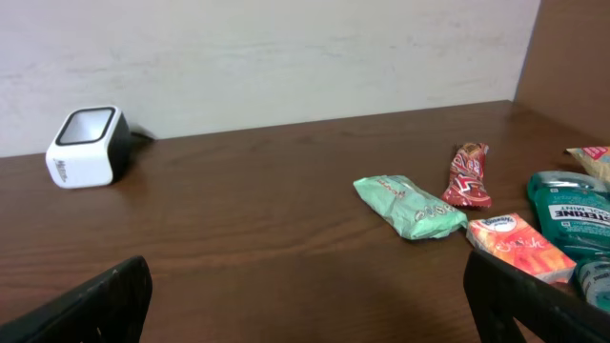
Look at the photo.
The estimated depth of point (434, 212) from the camera is 315 millimeters.
Point (151, 121) is farther from the camera than point (184, 170) by 83 millimeters.
Of point (35, 170) and point (238, 225), the lower depth value goes to point (238, 225).
Along the camera's viewing axis, point (246, 247) is 333 millimeters out.
The camera depth at point (521, 252) is 273 millimeters.
